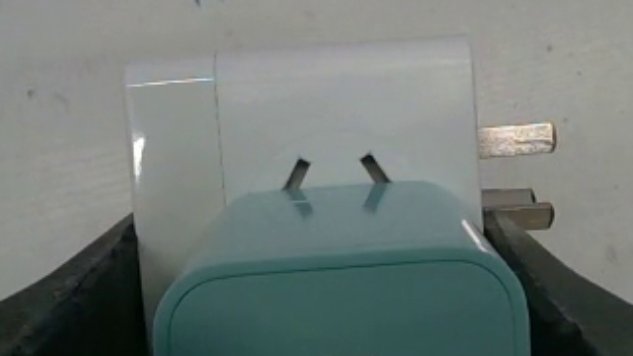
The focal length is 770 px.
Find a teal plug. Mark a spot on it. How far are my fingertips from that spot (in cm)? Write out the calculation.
Where the fingertips would meet: at (324, 219), depth: about 14.8 cm
Teal plug: at (343, 327), depth: about 8.6 cm
Ahead = object depth - fingertip depth = 8.6 - 14.8 = -6.2 cm
Right of the fingertips: about 0.6 cm
Down from the fingertips: about 0.2 cm
Total distance = sqrt(ahead^2 + right^2 + down^2) = sqrt((-6.2)^2 + 0.6^2 + 0.2^2) = 6.2 cm
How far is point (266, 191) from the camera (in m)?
0.125
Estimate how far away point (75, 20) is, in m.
0.318
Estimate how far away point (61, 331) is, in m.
0.093
